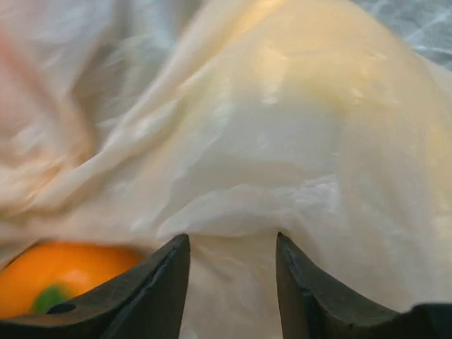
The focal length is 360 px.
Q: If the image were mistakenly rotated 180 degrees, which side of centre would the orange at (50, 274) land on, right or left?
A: right
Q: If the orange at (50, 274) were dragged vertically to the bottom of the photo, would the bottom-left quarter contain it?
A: yes
